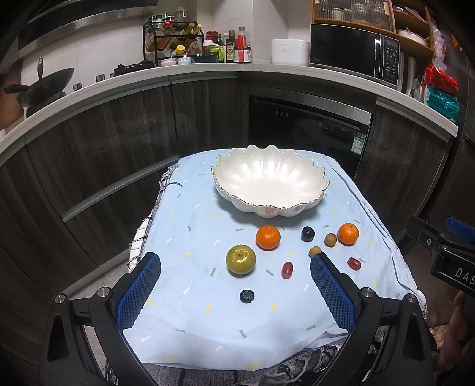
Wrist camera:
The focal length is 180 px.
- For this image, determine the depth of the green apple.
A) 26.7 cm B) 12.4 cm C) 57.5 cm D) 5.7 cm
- A
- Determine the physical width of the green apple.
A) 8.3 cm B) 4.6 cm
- B
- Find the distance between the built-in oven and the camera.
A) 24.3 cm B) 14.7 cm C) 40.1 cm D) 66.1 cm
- D
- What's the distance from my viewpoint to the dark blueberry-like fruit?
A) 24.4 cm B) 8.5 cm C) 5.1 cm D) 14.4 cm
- A
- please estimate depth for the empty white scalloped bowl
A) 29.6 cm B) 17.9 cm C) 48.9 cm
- C
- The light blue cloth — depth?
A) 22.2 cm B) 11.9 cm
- A
